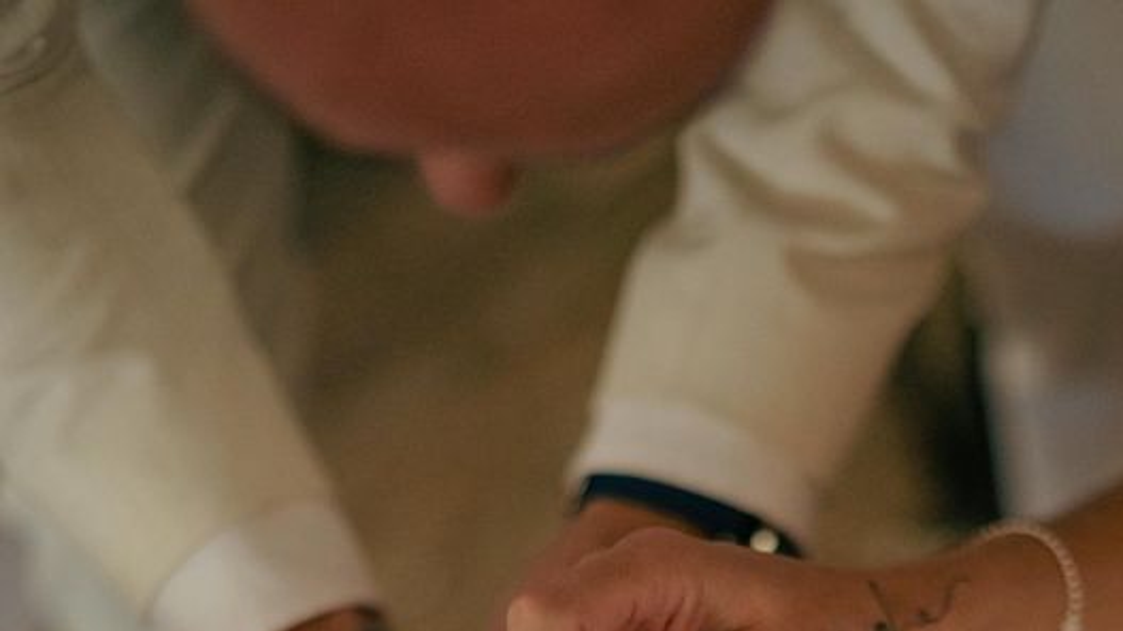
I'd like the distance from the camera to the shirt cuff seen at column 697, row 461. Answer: ~98.6 cm.
